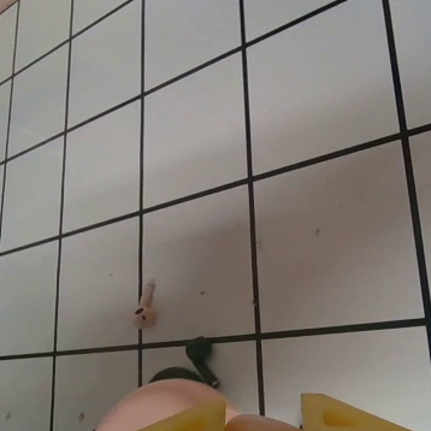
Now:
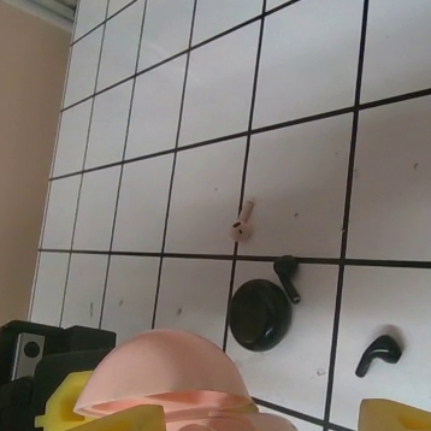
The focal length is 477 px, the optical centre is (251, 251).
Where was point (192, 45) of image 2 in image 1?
[68, 127]
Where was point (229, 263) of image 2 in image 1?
[134, 353]
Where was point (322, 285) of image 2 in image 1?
[240, 365]
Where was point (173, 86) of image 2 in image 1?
[51, 169]
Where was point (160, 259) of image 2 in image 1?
[53, 359]
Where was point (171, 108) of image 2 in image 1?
[50, 193]
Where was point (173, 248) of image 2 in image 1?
[68, 345]
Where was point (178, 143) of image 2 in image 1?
[62, 229]
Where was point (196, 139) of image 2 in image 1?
[83, 223]
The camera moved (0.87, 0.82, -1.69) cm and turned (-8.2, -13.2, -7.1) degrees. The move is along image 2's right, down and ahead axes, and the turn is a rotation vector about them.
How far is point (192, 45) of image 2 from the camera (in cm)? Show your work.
Match in image 1: (68, 127)
Lens distortion: small
Without the rotation = (68, 127) rotated by (8.2, 13.2, 7.1) degrees = (200, 45)
Shift in x = 200 − 192 = 8 px, too small to triangulate
Depth by eye ≈ 45.6 cm
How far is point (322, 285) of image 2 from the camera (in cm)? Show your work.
Match in image 1: (240, 365)
Lens distortion: small
Without the rotation = (240, 365) rotated by (8.2, 13.2, 7.1) degrees = (340, 301)
Shift in x = 340 − 322 = 18 px
Pixels from centre = 340 − 251 = 89 px
Depth = (focal length × move right − pixels from centre × move ahead) ÷ shift = (477 × 0.87 − 89 × (-1.69)) ÷ 18 = (414.99 − (-150.41)) ÷ 18 = 565.4 ÷ 18 = 31.4 cm
